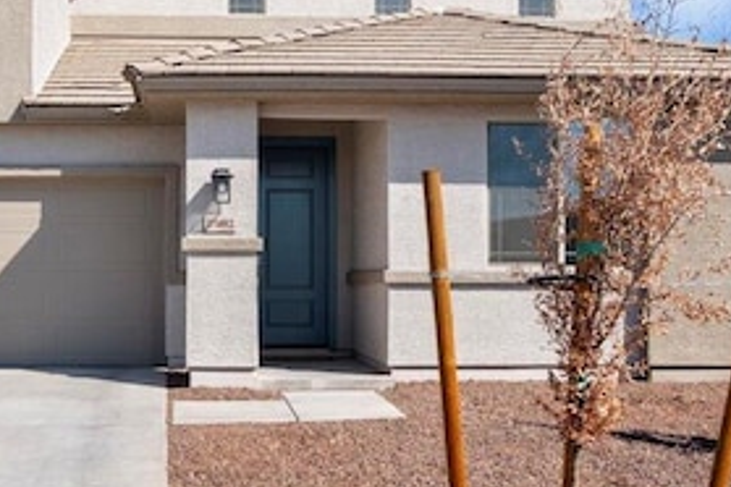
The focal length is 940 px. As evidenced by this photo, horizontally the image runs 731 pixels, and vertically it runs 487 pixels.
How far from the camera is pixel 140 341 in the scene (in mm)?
12330

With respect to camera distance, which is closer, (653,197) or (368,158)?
(653,197)

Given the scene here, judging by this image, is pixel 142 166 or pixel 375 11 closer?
pixel 142 166

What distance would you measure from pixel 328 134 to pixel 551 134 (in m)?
9.26

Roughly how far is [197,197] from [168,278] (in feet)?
5.73

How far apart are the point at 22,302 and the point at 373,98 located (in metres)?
5.31

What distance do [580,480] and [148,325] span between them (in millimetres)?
6867

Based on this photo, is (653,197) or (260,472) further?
(260,472)

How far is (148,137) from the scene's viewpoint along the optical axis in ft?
40.0

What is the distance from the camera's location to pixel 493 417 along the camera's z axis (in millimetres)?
9248

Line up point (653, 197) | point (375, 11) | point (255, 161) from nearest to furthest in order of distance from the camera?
point (653, 197)
point (255, 161)
point (375, 11)

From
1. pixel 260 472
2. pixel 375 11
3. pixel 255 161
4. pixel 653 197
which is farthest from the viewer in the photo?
pixel 375 11

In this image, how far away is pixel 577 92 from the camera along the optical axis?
386 centimetres

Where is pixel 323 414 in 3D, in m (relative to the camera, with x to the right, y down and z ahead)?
(-0.42, 1.67, 9.20)

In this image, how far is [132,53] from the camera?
14.4m

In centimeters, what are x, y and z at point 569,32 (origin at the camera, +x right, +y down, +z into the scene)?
(254, -268, 1251)

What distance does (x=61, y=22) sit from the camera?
14.3 metres

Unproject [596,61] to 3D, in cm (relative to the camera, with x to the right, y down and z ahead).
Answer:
(94, -75, 409)

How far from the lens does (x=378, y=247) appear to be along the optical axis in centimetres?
1153

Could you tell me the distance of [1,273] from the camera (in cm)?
1197

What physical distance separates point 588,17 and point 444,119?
6.50 meters

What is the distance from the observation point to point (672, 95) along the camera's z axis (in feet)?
12.3

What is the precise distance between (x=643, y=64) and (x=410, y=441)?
4.98 metres
